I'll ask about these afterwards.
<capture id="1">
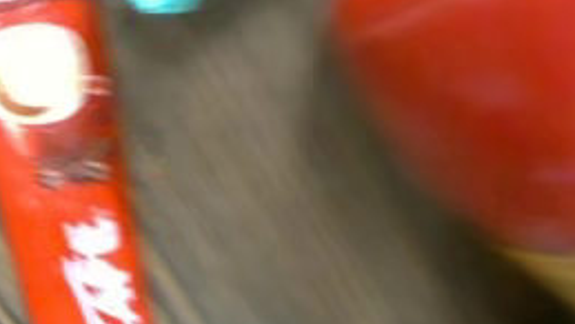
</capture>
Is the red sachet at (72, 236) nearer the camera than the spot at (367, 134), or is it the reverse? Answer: The red sachet at (72, 236)
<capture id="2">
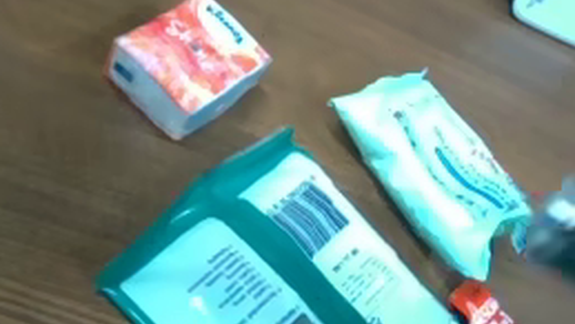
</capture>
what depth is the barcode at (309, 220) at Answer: 35.0 centimeters
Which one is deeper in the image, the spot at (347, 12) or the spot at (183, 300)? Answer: The spot at (347, 12)
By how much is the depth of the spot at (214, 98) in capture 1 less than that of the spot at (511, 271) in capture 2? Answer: 28.9 centimeters
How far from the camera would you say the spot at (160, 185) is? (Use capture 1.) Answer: 14.0 centimeters
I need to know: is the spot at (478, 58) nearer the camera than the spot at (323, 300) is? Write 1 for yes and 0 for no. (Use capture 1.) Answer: 1
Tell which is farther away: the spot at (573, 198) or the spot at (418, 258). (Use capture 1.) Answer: The spot at (418, 258)
